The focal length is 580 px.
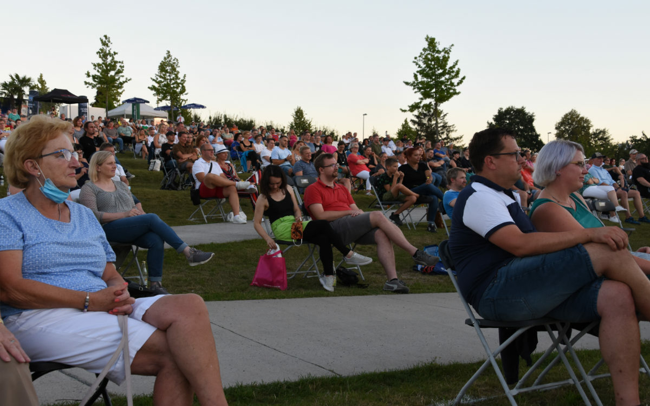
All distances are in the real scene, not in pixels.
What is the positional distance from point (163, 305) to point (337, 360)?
1.63 metres

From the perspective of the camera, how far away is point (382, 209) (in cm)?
1178

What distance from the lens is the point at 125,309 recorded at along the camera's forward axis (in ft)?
8.30

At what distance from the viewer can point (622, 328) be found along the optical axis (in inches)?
105

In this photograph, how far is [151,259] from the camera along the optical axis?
584 cm

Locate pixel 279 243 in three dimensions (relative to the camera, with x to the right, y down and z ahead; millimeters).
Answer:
(-547, 488, 6898)

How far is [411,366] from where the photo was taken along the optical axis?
3760 mm

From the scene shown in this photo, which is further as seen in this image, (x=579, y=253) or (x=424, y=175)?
(x=424, y=175)

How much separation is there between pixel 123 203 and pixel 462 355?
4.05 metres

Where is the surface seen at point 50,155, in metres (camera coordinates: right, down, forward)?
(-1.25, -0.22, 2.63)

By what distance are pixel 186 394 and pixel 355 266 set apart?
554 cm

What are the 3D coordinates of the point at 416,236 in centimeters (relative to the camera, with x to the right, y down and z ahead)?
(165, 60, 1041)

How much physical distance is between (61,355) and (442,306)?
395 cm

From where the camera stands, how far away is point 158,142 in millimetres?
18359

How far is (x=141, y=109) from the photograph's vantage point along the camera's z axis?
34062mm

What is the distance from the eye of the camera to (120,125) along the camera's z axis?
2367cm

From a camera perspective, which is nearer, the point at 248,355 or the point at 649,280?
the point at 649,280

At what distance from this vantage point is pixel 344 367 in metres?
3.71

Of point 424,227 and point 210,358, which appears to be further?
point 424,227

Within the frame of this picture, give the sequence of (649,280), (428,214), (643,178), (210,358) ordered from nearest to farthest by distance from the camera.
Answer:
(210,358), (649,280), (428,214), (643,178)

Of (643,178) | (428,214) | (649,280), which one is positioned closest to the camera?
(649,280)

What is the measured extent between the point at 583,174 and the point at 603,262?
3.69ft

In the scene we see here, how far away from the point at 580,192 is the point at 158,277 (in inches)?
414
